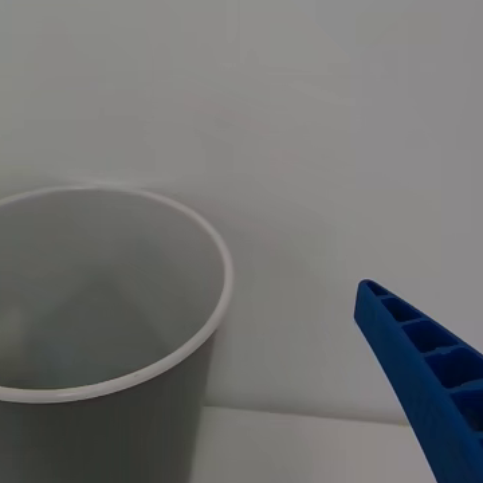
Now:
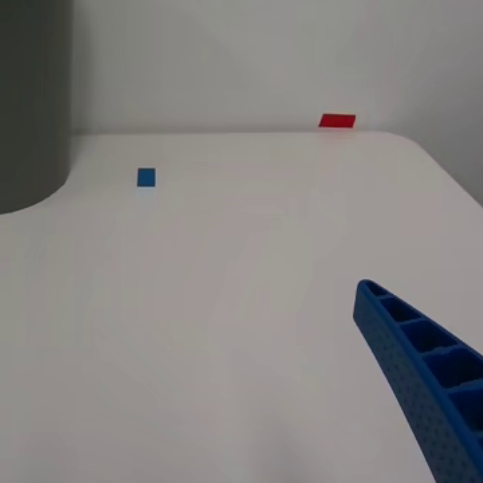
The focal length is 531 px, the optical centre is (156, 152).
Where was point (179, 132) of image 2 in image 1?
[324, 412]
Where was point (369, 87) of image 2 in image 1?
out of view
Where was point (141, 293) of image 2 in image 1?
out of view
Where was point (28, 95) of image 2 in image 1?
[150, 482]
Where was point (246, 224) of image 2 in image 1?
out of view
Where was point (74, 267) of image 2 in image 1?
out of view
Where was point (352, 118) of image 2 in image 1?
out of view
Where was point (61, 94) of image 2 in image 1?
[189, 447]
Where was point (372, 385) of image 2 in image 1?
out of view
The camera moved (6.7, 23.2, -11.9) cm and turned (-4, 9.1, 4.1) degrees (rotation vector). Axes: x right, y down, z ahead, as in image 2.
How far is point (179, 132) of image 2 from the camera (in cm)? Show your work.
Match in image 1: (324, 412)
Lens distortion: small
Corrected for the turn = (324, 412) rotated by (4, -9.1, -4.1) degrees = (247, 350)
Parallax in y = 350 - 132 = 218 px
Pixels from centre = 350 - 152 = 198 px
Depth = (focal length * move down - pixels from centre * move ahead) / parallax = (531 * 23.2 - 198 * (-11.9)) / 218 = (12319.2 - (-2356.2)) / 218 = 14675.4 / 218 = 67.3 cm
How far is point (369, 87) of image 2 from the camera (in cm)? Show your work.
Match in image 1: out of view, so can't triangulate
Depth: about 64.2 cm
